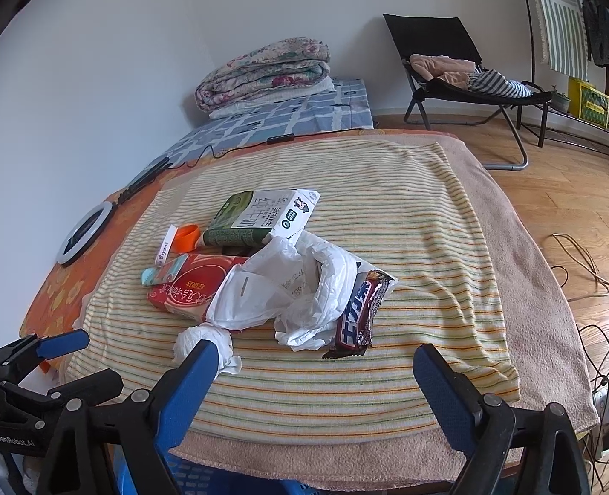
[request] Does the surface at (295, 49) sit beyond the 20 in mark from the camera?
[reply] Yes
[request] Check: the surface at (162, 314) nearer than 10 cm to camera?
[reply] No
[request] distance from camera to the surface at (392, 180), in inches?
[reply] 14 in
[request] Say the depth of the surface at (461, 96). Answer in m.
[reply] 0.71 m
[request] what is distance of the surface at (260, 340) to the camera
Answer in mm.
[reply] 219 mm
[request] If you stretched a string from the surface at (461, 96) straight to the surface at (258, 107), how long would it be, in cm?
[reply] 97 cm
